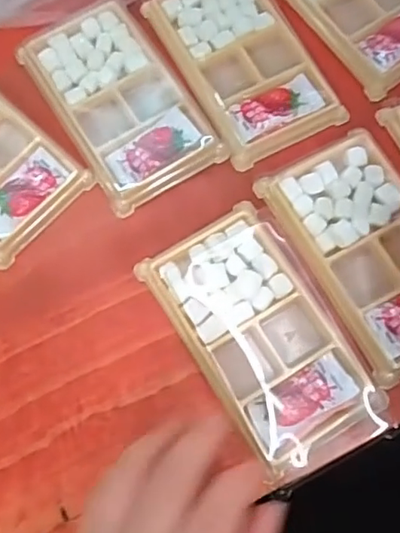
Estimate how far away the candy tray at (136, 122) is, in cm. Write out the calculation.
Edge pixels: (68, 19), (174, 185)
Real span ≈ 12.6 cm
Span in pixels = sqrt((174 - 68)^2 + (185 - 19)^2) = 197 px
Focal length ≈ 560 px
Distance from the camera = focal length * real span / span in pixels = 560 * 12.6 / 197 = 35.8 cm
